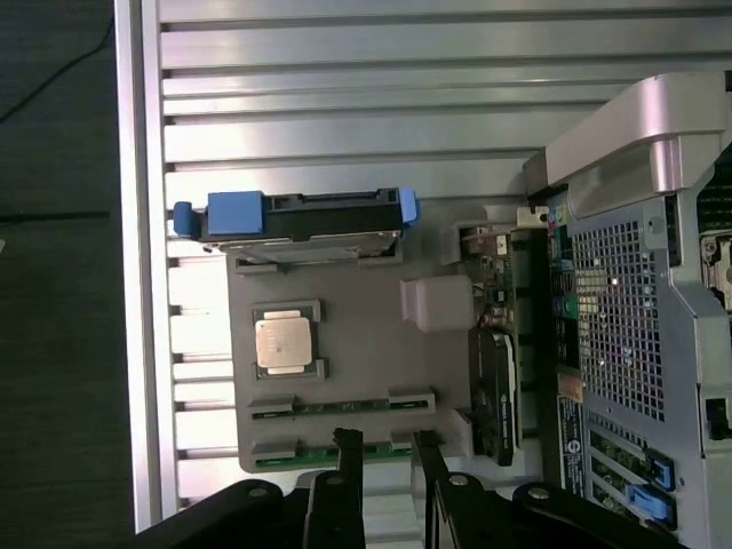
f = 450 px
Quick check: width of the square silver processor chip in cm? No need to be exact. approx. 4 centimeters
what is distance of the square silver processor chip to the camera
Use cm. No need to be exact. approx. 35 centimeters
